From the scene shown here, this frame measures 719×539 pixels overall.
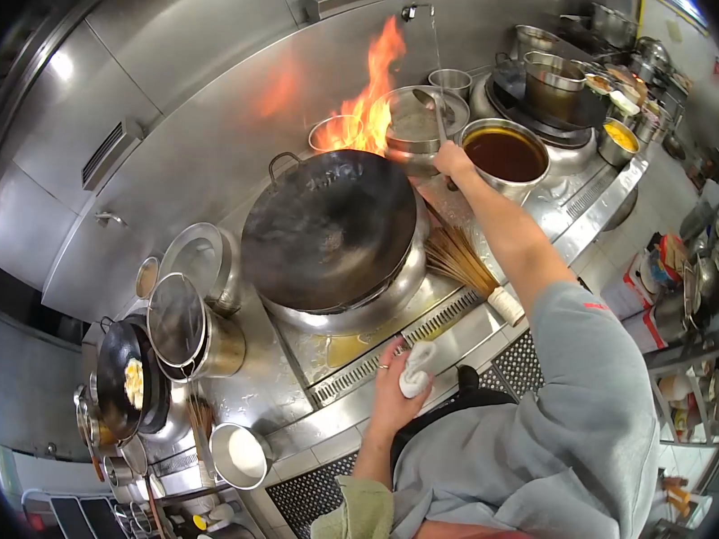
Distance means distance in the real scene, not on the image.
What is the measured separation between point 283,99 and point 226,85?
0.22m

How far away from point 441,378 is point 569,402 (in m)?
1.28

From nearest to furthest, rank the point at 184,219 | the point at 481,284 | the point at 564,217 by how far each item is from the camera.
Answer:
the point at 481,284, the point at 564,217, the point at 184,219

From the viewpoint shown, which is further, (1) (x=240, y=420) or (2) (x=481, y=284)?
(1) (x=240, y=420)

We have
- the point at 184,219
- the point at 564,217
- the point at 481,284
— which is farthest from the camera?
the point at 184,219

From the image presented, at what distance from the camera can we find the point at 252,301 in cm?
81.8

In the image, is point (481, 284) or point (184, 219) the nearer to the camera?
point (481, 284)

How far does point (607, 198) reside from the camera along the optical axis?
58.6cm

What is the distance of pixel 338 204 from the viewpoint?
2.387 ft

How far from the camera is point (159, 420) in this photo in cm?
62.9

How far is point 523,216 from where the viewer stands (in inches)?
13.23

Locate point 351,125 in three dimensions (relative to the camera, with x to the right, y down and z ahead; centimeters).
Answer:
(-2.3, -38.3, 66.1)

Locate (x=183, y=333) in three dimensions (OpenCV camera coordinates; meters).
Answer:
(-0.460, 0.164, 0.601)

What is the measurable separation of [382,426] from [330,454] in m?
1.11

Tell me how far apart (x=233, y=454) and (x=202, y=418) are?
0.528 ft

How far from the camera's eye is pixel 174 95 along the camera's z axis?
25.26 inches

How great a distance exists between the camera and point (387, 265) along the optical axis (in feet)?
1.90

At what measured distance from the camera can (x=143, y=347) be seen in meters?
0.63

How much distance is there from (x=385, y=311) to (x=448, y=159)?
1.404ft

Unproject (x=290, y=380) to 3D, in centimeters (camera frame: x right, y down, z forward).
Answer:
(-18.5, 29.4, 67.5)

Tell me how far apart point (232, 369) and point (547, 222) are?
995 millimetres

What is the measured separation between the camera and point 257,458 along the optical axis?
515mm
